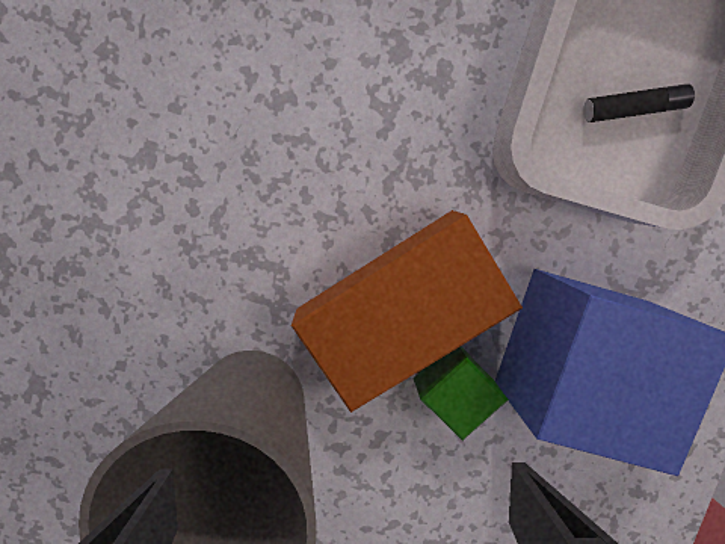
Query: I'd like the distance from the camera to the cube at <459, 392>. Answer in a sentence.
Result: The cube at <459, 392> sits 0.24 m from the camera.
Query: I'd like the distance from the camera to the spot at pixel <88, 147>. Answer in a sentence.
Result: The spot at pixel <88, 147> sits 0.24 m from the camera.
Query: I'd like the distance from the camera to the spot at pixel <212, 225>. Answer in a sentence.
Result: The spot at pixel <212, 225> sits 0.25 m from the camera.
Query: I'd like the distance from the camera to the battery at <639, 103>. Answer in a sentence.
Result: The battery at <639, 103> sits 0.23 m from the camera.
Query: I'd like the distance from the camera to the block at <405, 310>. Answer in a sentence.
Result: The block at <405, 310> sits 0.22 m from the camera.
Query: I'd like the distance from the camera to the tray at <648, 145>. Answer in a sentence.
Result: The tray at <648, 145> sits 0.24 m from the camera.
Query: From the camera, how far is the cup at <221, 466>? Answer in a sentence.
Result: The range from the camera to the cup at <221, 466> is 0.24 m.
